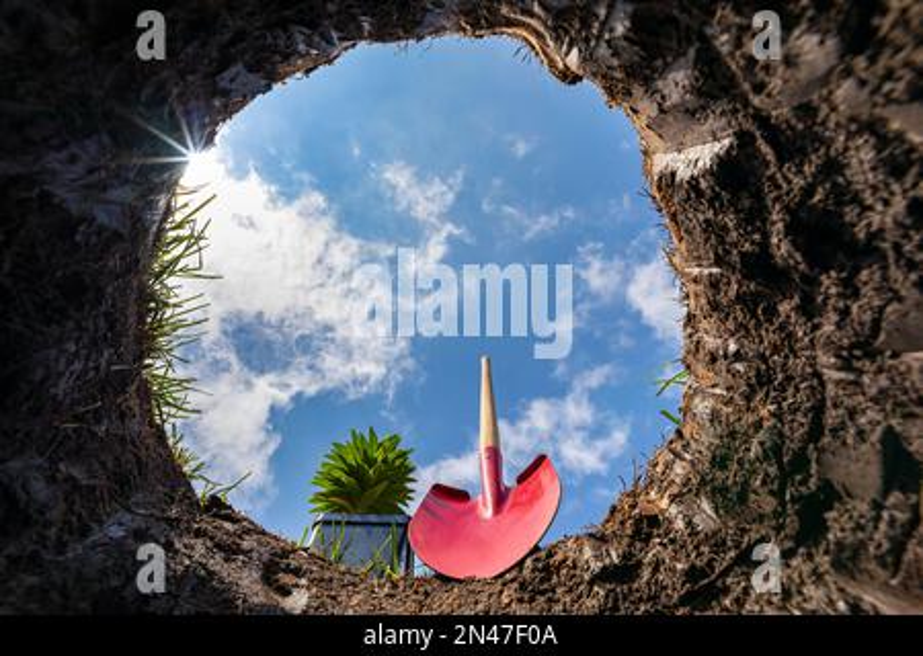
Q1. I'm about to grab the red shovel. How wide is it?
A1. 0.204 meters.

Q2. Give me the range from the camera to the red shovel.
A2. 1.152 meters.

